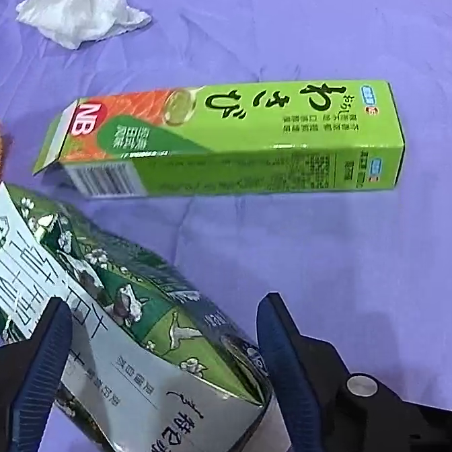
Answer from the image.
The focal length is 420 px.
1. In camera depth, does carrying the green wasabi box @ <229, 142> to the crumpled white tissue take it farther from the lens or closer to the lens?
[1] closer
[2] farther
[2] farther
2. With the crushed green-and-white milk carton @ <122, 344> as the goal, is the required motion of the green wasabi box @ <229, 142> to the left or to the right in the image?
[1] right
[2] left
[2] left
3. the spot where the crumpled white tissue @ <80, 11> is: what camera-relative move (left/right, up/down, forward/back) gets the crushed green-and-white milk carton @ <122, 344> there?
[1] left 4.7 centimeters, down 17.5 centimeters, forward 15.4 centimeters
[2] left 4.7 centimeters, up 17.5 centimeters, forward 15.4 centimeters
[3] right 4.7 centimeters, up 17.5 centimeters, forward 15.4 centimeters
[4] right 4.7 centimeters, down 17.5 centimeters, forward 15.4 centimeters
[2] left 4.7 centimeters, up 17.5 centimeters, forward 15.4 centimeters
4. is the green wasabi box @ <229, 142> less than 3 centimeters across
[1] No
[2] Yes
[1] No
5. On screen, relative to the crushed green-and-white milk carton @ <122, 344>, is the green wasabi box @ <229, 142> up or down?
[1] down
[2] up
[2] up
